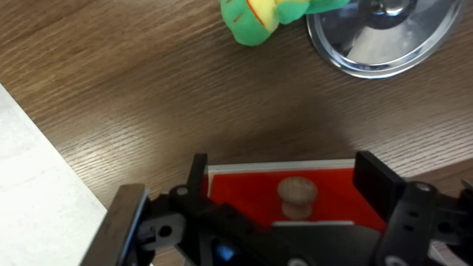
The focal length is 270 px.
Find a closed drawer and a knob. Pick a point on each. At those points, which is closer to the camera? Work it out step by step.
Closed drawer: at (255, 192), depth ≈ 18.9 cm
Knob: at (297, 194), depth ≈ 16.7 cm
Depths: 16.7 < 18.9
Closer: knob
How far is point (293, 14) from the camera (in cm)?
14.2
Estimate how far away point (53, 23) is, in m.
0.180
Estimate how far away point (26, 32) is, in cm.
18.3
